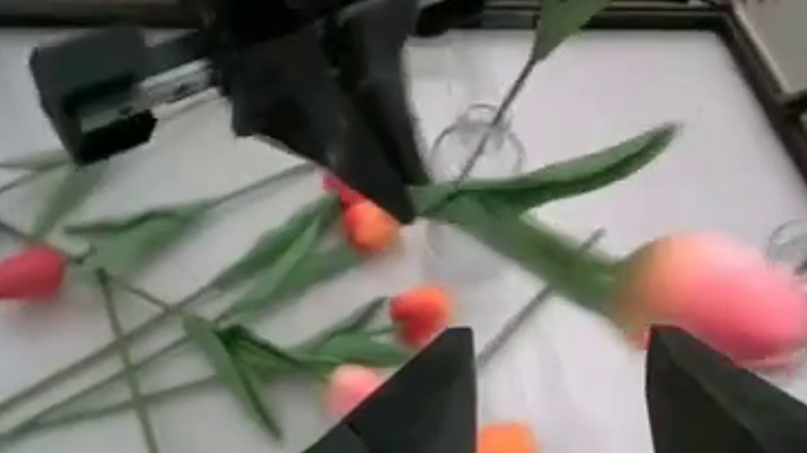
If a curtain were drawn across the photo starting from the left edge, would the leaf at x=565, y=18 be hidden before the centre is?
No.
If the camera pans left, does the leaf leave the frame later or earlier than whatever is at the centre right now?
Earlier.
